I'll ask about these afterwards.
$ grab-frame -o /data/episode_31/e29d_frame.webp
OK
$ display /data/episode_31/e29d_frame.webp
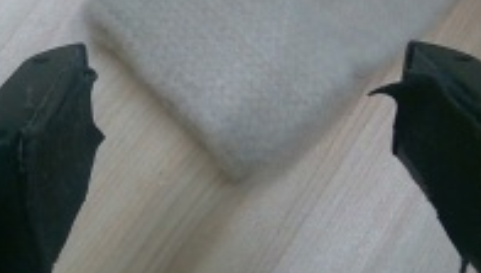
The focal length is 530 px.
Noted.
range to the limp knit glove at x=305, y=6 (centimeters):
18.7
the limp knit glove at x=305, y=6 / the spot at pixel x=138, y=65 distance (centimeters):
6.3
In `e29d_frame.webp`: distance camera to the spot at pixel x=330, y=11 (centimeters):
18.8
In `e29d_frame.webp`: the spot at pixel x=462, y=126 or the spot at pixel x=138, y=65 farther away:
spot at pixel x=138, y=65
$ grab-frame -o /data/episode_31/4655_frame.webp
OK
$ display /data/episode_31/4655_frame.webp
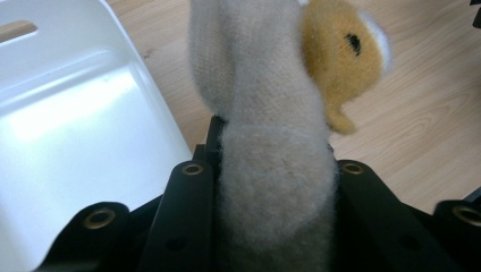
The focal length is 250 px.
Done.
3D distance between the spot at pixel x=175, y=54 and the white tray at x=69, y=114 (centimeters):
13.2
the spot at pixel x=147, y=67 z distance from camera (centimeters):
28.3
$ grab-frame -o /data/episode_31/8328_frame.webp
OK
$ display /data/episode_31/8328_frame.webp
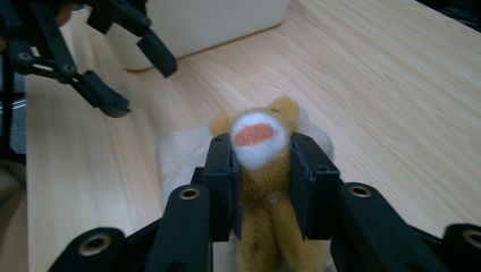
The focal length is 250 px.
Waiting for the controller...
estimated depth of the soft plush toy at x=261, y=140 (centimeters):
8.4
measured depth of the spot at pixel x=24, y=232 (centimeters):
23.1
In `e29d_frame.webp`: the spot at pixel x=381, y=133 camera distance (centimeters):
18.0
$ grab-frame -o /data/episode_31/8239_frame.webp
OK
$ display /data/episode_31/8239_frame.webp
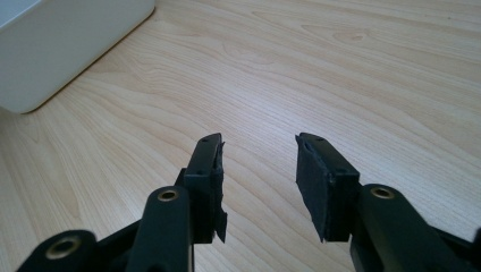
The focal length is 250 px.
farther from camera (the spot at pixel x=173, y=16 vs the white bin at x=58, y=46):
spot at pixel x=173, y=16
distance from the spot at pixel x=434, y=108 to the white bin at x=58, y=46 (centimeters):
41.3
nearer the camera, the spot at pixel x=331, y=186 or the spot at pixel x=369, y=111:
spot at pixel x=331, y=186
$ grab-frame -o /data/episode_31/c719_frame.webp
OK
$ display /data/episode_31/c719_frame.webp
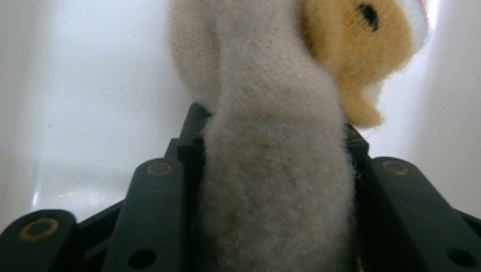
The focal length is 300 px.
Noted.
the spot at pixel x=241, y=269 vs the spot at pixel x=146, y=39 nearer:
spot at pixel x=241, y=269
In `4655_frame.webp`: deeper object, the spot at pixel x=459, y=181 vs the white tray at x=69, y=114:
spot at pixel x=459, y=181
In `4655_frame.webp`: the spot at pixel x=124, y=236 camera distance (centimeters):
6.1
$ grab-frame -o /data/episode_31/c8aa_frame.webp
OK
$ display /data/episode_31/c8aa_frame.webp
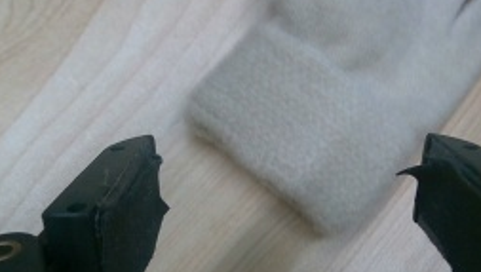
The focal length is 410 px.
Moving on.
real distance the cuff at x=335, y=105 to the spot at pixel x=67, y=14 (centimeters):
11.5
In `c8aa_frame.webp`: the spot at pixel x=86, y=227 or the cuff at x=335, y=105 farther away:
cuff at x=335, y=105
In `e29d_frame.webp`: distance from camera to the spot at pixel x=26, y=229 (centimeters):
7.4
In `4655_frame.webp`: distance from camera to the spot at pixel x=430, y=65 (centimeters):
34.8
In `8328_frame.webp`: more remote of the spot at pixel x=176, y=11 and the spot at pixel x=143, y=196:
spot at pixel x=176, y=11
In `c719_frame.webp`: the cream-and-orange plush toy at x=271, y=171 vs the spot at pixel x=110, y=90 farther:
spot at pixel x=110, y=90
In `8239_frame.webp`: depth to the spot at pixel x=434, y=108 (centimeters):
18.6
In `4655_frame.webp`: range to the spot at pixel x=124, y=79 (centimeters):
27.7
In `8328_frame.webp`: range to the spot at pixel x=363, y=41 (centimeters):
35.6
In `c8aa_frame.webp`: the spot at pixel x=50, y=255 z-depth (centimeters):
7.1
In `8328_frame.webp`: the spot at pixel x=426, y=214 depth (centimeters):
21.2
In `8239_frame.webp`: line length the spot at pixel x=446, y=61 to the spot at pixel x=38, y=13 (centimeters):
42.0
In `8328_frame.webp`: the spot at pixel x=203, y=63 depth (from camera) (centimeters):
33.7
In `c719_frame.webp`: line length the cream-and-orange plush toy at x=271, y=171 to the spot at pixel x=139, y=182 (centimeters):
3.2
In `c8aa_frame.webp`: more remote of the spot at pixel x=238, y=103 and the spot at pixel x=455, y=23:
spot at pixel x=455, y=23
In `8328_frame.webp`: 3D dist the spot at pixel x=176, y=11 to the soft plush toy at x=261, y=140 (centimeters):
26.2
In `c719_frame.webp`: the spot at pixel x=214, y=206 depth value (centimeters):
7.3
